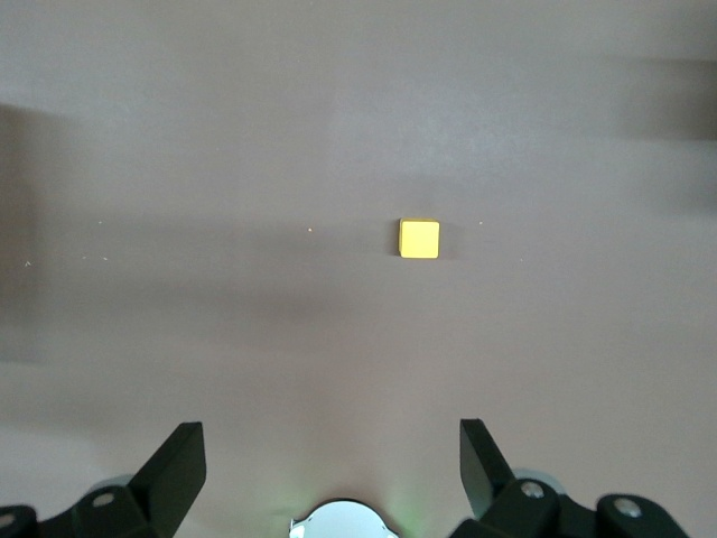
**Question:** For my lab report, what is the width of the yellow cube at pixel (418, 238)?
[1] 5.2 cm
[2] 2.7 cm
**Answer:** 1

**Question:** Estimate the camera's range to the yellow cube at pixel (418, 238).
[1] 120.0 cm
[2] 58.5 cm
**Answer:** 2

